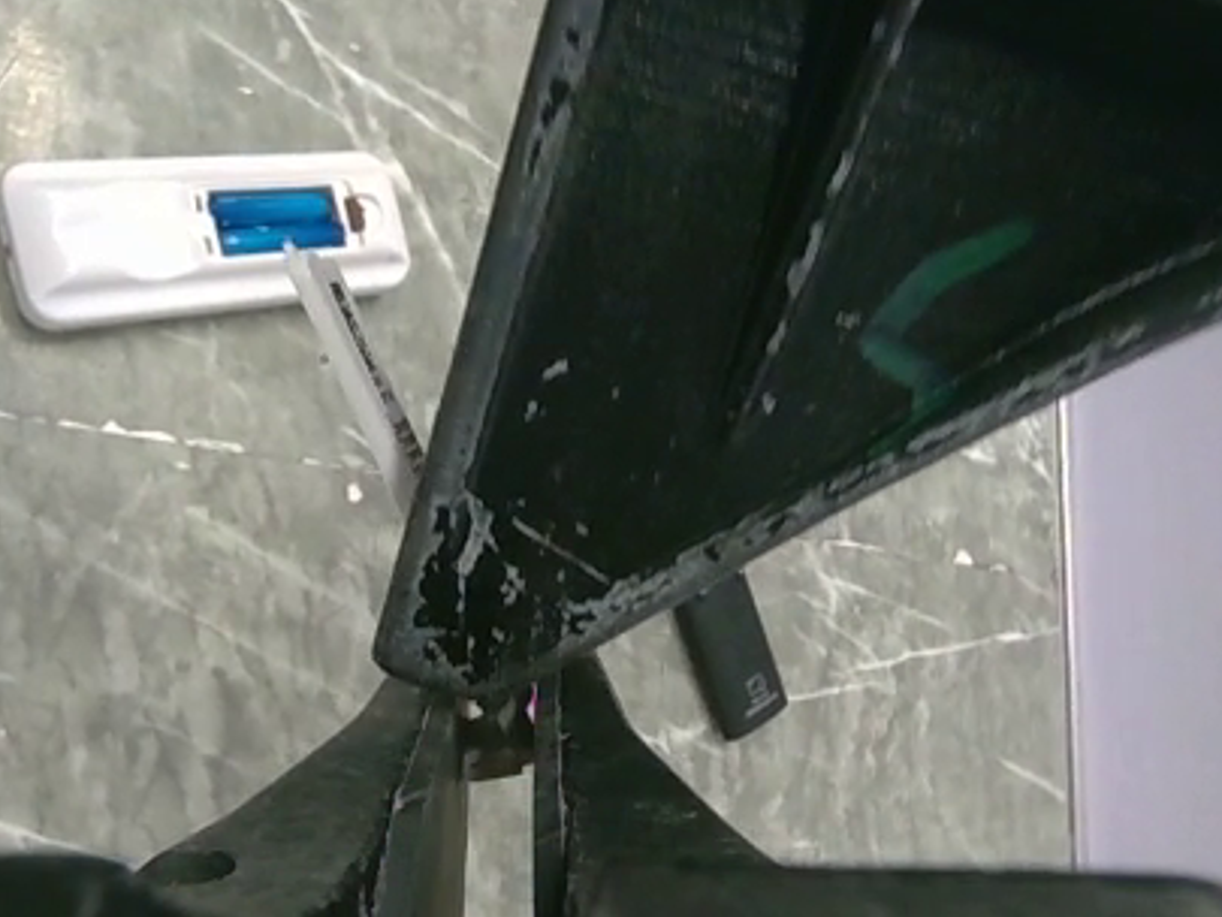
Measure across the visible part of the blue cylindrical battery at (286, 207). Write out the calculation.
Real span ≈ 4.3 cm
Endpoints: (209, 212), (336, 205)
Apparent span = √((336 - 209)² + (212 - 205)²) = 127 px
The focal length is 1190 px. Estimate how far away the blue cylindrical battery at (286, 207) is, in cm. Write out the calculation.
Distance from the camera = focal length · real span / apparent span = 1190 · 4.3 / 127 = 40.3 cm
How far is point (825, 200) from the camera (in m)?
0.097
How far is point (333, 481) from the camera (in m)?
0.410
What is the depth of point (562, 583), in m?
0.106
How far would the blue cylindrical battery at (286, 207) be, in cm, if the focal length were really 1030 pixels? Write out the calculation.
Distance from the camera = focal length · real span / apparent span = 1030 · 4.3 / 127 = 34.9 cm
